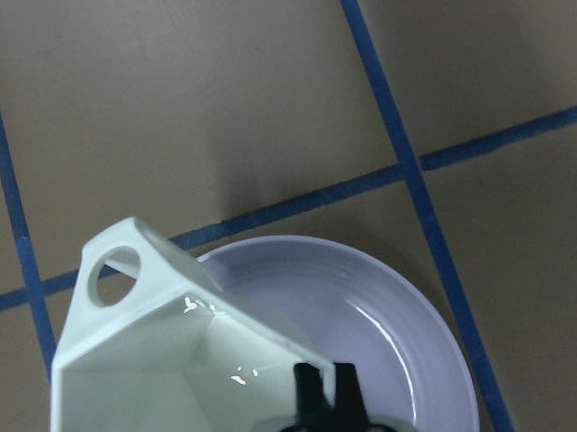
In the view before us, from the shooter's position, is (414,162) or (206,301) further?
(414,162)

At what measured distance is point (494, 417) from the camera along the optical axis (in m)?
0.28

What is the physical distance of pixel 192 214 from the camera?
11.51 inches

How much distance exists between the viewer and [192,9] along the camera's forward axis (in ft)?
0.98

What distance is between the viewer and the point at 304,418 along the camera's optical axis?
124 millimetres

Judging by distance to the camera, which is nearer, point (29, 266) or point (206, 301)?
point (206, 301)

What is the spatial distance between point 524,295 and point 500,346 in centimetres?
3.1

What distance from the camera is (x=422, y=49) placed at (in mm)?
287

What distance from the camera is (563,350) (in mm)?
275

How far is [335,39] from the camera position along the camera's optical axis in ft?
0.96

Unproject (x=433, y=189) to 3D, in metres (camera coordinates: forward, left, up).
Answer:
(0.283, -0.081, 0.015)

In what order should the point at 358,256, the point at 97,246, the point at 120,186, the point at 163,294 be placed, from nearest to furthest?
the point at 163,294, the point at 97,246, the point at 358,256, the point at 120,186

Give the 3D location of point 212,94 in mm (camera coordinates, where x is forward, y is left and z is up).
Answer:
(295, 44, 71)

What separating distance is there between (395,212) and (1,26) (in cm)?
26.3

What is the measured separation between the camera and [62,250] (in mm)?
298

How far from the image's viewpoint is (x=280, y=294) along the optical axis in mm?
283

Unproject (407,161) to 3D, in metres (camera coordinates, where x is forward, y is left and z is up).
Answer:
(0.285, -0.067, 0.031)

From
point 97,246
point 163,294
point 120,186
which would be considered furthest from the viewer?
point 120,186

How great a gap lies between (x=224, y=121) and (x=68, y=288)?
133mm

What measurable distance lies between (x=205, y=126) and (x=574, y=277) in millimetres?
223

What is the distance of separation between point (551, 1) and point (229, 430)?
0.28 m

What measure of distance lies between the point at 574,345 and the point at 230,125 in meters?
0.23

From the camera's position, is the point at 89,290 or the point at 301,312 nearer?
the point at 89,290
